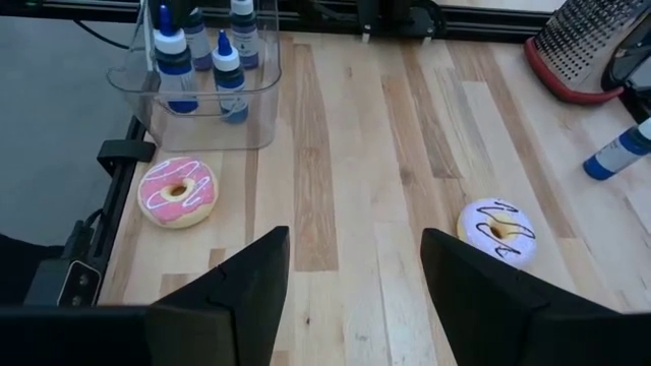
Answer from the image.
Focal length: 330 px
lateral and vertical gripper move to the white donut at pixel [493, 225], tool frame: Right 176 millimetres, down 113 millimetres
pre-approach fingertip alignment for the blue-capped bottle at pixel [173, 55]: Left 170 millimetres, up 63 millimetres
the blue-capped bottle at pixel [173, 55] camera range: 341 millimetres
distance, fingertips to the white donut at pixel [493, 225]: 311 millimetres
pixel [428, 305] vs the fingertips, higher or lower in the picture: Lower
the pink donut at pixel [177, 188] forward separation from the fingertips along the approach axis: 243 millimetres
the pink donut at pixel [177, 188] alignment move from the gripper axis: Left 175 millimetres, down 75 millimetres
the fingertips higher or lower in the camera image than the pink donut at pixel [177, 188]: Lower
